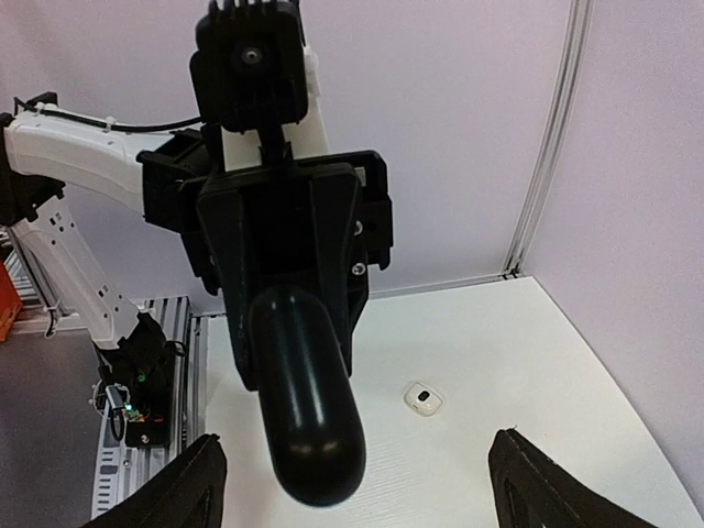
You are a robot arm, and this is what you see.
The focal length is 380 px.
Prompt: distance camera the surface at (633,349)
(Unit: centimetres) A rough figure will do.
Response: Its depth is about 52 cm.

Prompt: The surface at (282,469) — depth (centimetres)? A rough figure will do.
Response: Its depth is about 8 cm.

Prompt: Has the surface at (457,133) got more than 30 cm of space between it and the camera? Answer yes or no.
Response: Yes

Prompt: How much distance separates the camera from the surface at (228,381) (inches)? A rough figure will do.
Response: Approximately 21 in.

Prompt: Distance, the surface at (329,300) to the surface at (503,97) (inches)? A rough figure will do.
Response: Around 25 in, point to point.

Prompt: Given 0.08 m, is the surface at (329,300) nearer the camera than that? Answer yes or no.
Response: No

